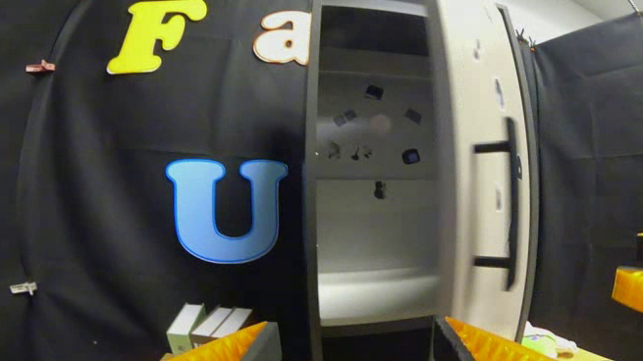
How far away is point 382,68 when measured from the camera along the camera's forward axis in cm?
77.8

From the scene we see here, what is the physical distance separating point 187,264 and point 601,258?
4.689ft

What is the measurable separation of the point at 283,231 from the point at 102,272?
1.868 ft

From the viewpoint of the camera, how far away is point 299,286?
0.83m

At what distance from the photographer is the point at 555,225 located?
3.335 feet

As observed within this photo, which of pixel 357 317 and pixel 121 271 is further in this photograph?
pixel 121 271

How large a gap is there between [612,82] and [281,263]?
4.729 feet

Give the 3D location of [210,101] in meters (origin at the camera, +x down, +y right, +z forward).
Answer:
(-0.247, -0.312, 0.811)

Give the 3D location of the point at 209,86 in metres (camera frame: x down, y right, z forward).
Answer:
(-0.297, -0.321, 0.813)

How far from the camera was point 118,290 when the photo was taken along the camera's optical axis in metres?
0.72

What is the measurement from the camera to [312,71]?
439 millimetres

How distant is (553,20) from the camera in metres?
1.32

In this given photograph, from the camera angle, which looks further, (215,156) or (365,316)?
(215,156)

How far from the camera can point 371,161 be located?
0.77 meters

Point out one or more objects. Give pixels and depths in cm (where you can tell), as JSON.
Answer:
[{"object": "door", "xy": [472, 182]}, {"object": "cabinet", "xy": [369, 212], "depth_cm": 74.5}]

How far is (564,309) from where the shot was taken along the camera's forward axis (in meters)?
0.89

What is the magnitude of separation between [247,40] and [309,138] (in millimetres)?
616

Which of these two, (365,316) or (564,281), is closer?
(365,316)
